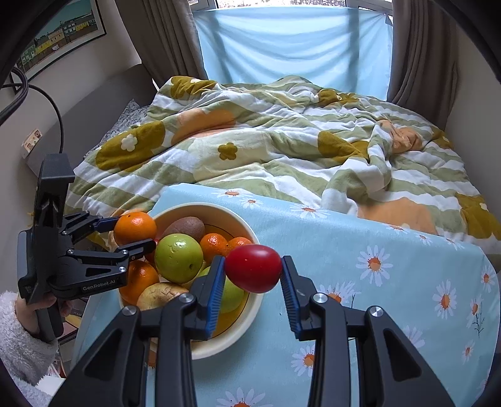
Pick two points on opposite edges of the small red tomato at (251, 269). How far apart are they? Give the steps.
Actual span ≈ 2.9 cm
Endpoints: (245, 290), (259, 244)
Span in the image = √((259 − 245)² + (290 − 244)²) = 48 px
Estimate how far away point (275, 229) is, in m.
0.259
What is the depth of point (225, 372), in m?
0.163
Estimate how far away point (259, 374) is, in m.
0.157
